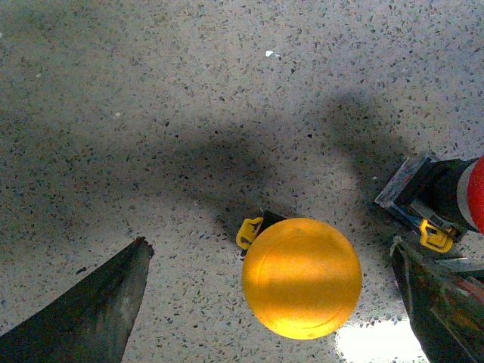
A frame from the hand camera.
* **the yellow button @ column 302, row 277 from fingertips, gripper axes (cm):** 1 to the right, then 0 down, then 1 back
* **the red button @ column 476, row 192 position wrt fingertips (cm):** 7 to the right, then 2 up, then 0 forward
